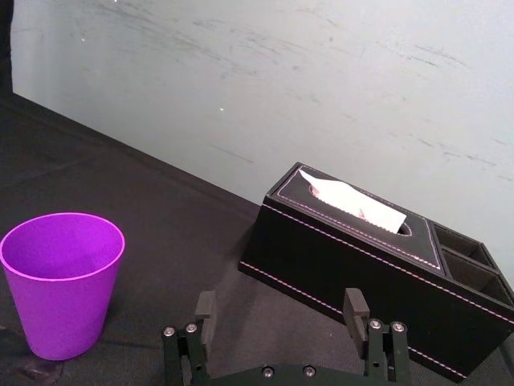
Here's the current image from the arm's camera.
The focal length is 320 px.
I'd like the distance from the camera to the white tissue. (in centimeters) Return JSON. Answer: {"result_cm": 33.7}
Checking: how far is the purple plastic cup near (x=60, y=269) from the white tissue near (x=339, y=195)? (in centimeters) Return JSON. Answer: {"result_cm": 25.9}
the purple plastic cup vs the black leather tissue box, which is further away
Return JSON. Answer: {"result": "black leather tissue box"}
